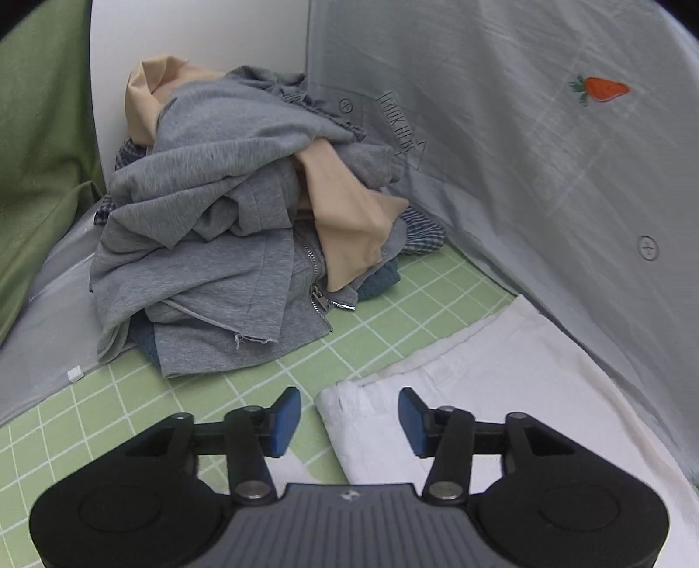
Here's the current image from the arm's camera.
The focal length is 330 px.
I'd like the distance from the camera to the white trousers at (502, 393). (Unit: cm)
Answer: ~23.6 cm
From the camera's point of view, which is nearer: the grey hoodie at (209, 245) or the surface at (113, 435)?
Answer: the surface at (113, 435)
Checking: how far is the surface at (392, 112) from my camera right now? (Unit: cm)
Answer: ~43.5 cm
Distance of the shiny metal zip at (321, 301) from the lens? (Unit: cm)
Answer: ~27.7 cm
Camera-to-surface at (137, 356) range? (Unit: cm)
Answer: ~21.9 cm
Depth reading at the surface at (152, 335)? (Unit: cm)
Answer: ~22.7 cm
I want the one farther from the camera, the surface at (80, 297) or the surface at (612, 312).
Answer: the surface at (612, 312)
depth from camera for the surface at (521, 320)
(Unit: cm)
Answer: ~29.0 cm
